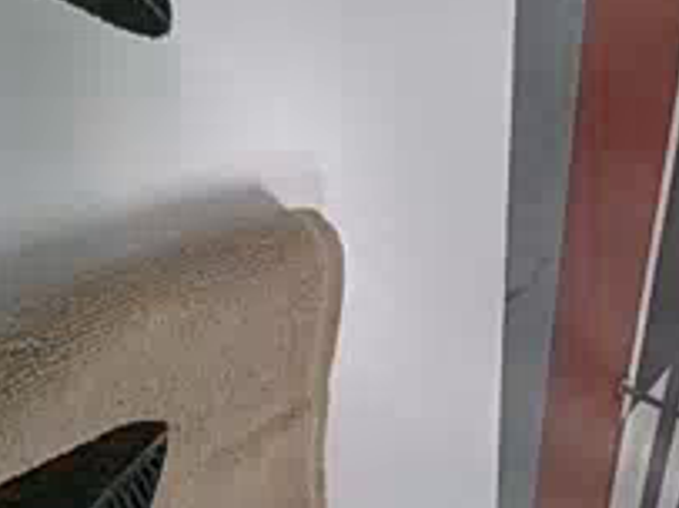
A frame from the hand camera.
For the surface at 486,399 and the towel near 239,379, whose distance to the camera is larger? the surface at 486,399
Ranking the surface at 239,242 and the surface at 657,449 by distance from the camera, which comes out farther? the surface at 657,449
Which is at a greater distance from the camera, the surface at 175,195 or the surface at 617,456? the surface at 617,456
